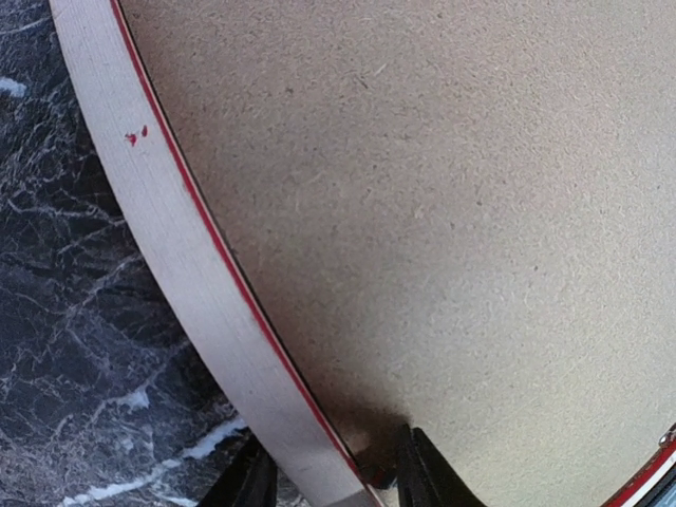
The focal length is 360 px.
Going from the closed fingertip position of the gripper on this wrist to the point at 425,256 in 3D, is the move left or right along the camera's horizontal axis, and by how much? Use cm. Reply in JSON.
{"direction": "right", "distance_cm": 2.1}

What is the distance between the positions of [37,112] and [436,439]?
155 mm

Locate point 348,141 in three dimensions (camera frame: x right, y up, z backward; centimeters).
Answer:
(0.4, 2.6, -8.1)

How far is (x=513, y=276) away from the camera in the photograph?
3.58 inches

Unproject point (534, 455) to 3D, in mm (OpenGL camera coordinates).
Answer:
(75, -73, -103)

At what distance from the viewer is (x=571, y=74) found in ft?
0.283

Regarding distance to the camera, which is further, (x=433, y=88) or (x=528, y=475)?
(x=528, y=475)

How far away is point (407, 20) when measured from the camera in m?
0.078

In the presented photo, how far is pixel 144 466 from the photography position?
9.6 cm

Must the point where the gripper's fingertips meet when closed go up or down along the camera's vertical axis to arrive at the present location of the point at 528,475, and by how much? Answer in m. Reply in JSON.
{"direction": "down", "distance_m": 0.029}

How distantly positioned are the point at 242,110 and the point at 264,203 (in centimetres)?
2.2

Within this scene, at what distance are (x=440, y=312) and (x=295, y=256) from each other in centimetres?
4.0

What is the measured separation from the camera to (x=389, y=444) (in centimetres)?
9.4

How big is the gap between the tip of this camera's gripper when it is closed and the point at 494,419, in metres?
0.050

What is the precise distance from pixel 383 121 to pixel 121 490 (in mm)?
145

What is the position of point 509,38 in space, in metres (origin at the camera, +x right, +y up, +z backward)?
(0.052, 0.062, -0.082)

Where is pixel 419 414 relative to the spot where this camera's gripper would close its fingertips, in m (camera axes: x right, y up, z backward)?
(0.023, 0.009, -0.001)

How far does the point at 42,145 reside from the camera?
0.259 feet

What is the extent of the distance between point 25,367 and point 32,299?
0.025 m

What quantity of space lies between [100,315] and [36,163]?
1.94 inches

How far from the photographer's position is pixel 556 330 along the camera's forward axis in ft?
0.315

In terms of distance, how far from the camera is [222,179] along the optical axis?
7.9 centimetres

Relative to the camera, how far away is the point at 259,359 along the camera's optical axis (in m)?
0.076
